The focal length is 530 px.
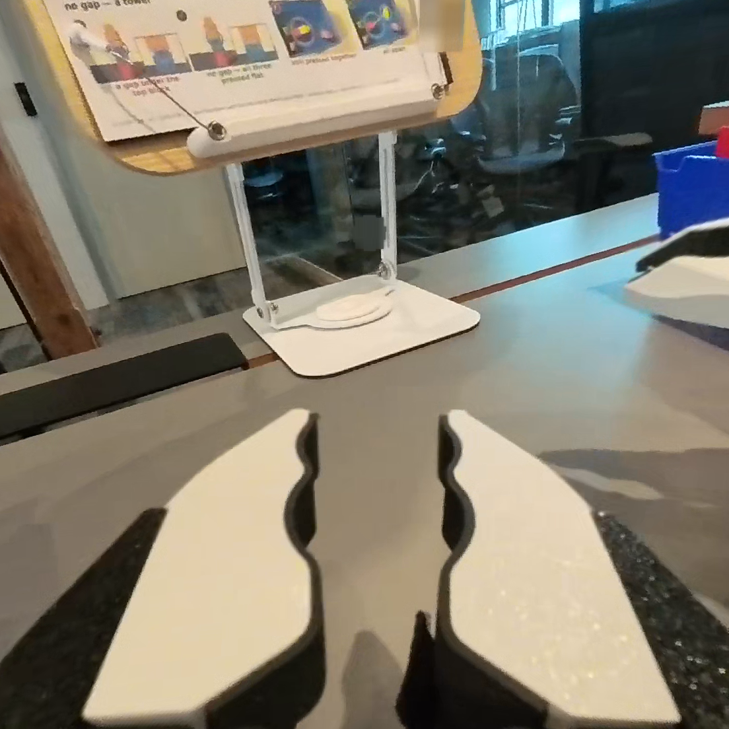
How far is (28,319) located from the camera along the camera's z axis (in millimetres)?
2502

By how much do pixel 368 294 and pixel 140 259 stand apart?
11.457 feet

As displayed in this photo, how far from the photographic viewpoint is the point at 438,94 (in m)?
0.481

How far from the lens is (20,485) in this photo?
0.335 metres

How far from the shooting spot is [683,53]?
1.367m

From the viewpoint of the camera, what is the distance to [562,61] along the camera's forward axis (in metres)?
3.721

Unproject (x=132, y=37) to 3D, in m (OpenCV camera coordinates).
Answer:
(-0.147, -0.199, 0.385)

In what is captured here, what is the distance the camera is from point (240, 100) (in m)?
0.411

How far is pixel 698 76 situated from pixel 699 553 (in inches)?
60.04

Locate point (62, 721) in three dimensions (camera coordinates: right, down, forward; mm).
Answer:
(-35, 41, 56)

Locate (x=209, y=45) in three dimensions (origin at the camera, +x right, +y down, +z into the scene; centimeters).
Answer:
(-10.4, -20.6, 40.5)

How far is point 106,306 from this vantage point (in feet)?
11.808

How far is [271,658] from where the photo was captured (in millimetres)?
63

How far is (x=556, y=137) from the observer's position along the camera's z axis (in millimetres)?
3517
